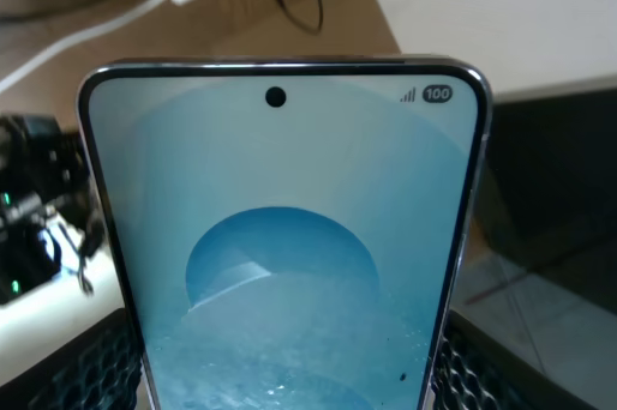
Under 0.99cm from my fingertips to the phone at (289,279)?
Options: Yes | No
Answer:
No
